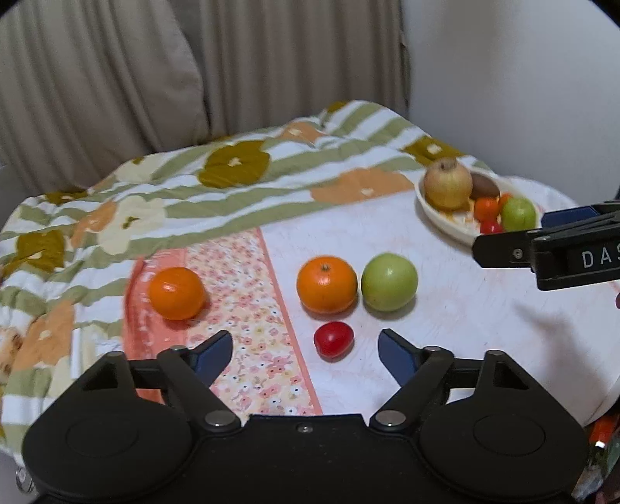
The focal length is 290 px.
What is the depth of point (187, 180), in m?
0.912
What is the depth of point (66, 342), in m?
0.488
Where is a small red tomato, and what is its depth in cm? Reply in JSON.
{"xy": [333, 338], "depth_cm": 24.1}
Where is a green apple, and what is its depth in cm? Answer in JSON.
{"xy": [389, 282], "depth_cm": 24.8}
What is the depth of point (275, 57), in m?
1.066
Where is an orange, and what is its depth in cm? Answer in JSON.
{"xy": [326, 283], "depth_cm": 26.3}
